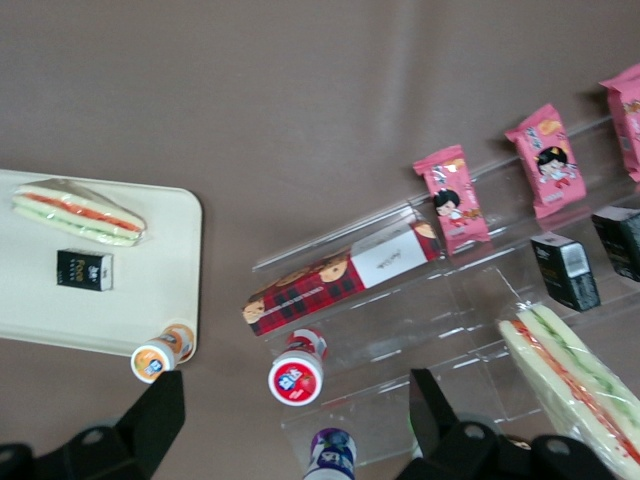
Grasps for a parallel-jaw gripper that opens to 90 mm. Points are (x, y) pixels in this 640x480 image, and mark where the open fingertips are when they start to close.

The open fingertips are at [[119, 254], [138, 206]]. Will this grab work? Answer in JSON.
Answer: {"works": false, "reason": "slips"}

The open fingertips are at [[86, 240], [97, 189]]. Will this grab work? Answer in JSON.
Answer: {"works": true}

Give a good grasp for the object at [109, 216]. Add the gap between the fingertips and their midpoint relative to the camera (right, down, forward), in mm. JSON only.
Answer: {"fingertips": [[78, 238], [93, 187]], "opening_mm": 81, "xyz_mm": [-352, -41, 564]}

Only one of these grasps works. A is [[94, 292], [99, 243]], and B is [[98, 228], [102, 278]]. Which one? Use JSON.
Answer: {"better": "A", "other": "finger_hits_object"}

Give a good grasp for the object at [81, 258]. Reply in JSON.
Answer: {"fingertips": [[80, 292], [84, 239]]}

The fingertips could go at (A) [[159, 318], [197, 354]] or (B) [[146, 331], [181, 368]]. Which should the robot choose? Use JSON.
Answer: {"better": "B", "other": "slips"}

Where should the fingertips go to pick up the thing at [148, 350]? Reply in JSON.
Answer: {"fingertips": [[144, 333], [177, 372]]}

